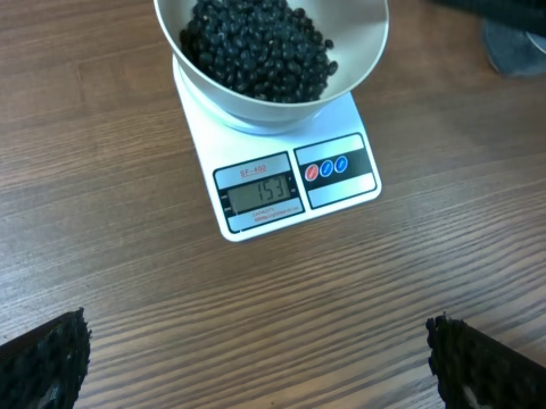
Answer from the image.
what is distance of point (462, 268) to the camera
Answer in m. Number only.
0.356
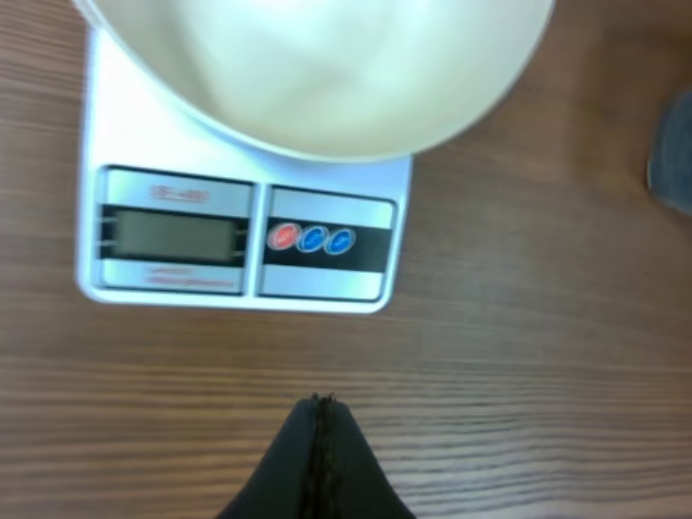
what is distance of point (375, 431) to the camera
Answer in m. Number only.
0.280
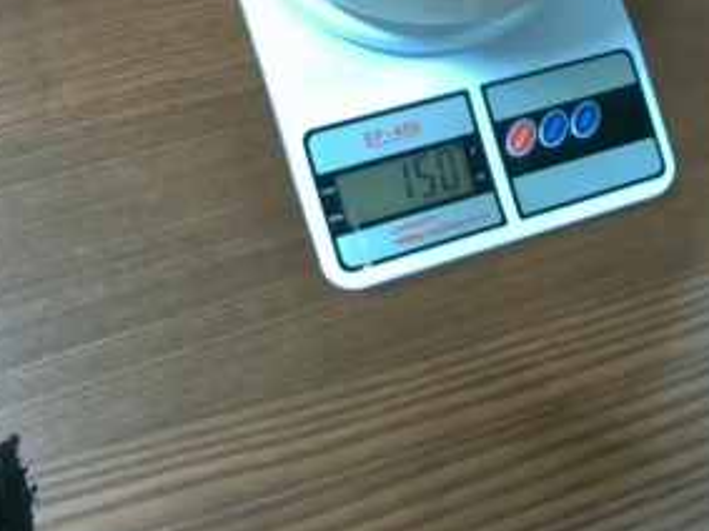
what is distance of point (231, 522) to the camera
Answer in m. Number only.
0.306
